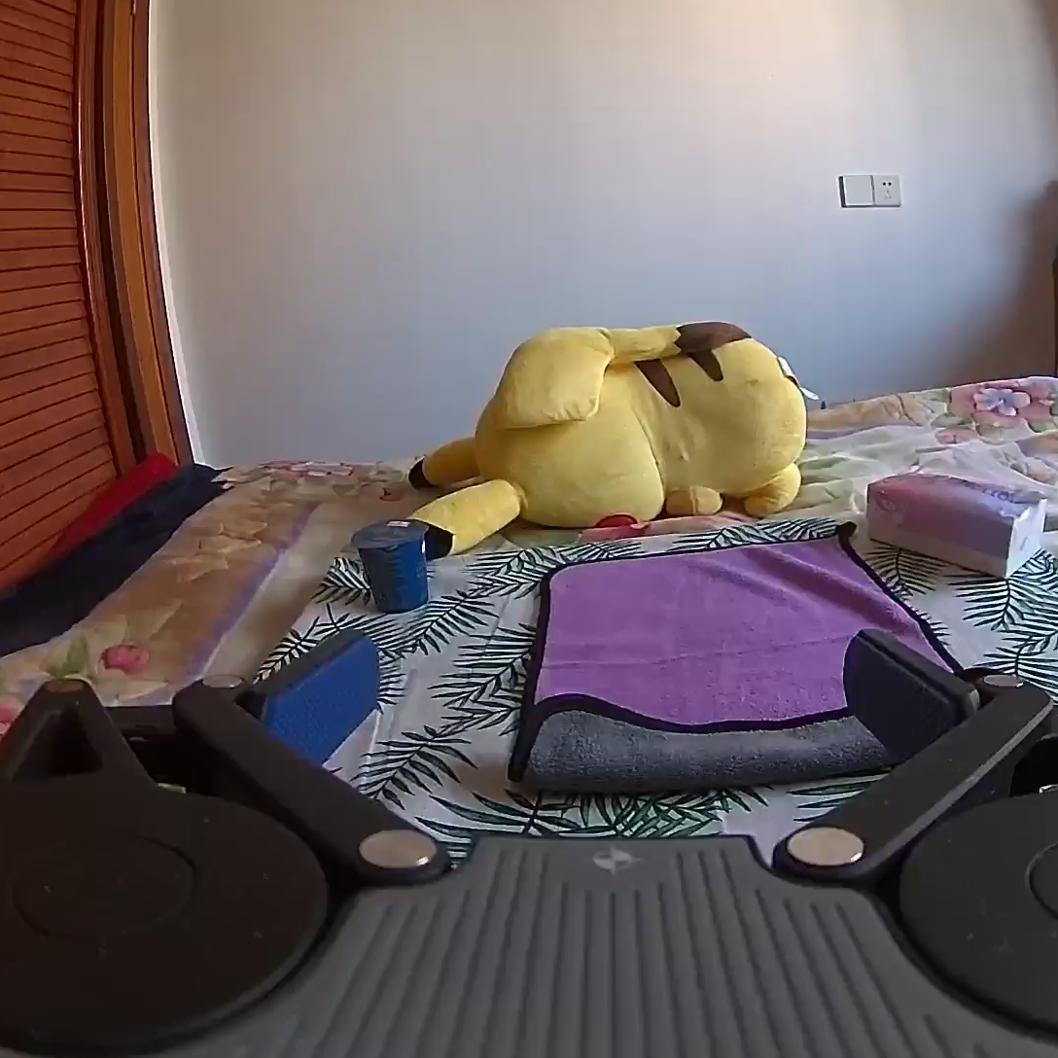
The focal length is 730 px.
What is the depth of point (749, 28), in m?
1.609
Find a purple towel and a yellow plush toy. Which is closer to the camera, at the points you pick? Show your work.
Purple towel: at (698, 666), depth: about 48.5 cm
Yellow plush toy: at (596, 424), depth: about 79.4 cm
Compare the depths: 48.5 < 79.4
Closer: purple towel
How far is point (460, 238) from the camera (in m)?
1.747
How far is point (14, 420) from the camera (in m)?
0.616
